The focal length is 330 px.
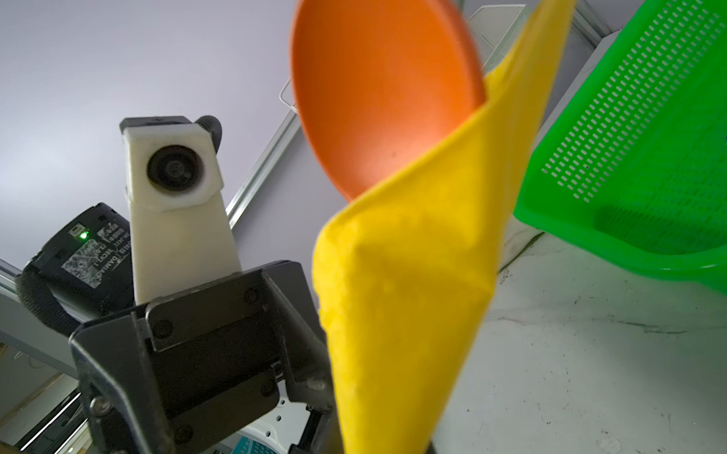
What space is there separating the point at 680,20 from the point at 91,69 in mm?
862

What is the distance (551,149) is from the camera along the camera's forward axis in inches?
15.34

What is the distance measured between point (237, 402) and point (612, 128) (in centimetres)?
45.8

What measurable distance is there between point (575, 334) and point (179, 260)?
1.191 ft

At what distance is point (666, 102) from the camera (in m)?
0.368

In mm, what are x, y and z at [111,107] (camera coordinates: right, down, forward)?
(-446, -200, 592)

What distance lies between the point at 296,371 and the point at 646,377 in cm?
28.2

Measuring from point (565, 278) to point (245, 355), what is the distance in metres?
0.365

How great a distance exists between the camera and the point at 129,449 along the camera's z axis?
129mm

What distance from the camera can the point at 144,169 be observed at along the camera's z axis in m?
0.141

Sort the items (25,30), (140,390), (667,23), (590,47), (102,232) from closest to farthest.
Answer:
(140,390), (102,232), (667,23), (25,30), (590,47)

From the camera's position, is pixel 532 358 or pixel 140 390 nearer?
pixel 140 390

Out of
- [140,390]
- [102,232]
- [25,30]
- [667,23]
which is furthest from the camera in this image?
[25,30]

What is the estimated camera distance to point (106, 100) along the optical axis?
23.21 inches

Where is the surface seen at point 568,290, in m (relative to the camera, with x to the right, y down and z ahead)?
(0.236, 0.067, 0.371)

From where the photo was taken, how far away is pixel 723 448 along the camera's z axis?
0.205 meters

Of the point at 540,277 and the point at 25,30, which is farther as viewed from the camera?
the point at 25,30

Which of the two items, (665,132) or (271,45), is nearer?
(665,132)

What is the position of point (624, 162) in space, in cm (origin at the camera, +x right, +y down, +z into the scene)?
(31.1, -7.2, 37.9)

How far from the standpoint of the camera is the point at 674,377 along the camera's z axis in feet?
0.805

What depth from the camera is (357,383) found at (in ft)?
0.199

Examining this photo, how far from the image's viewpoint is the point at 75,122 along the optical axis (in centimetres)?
59.2

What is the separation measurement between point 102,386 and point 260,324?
7.0 cm
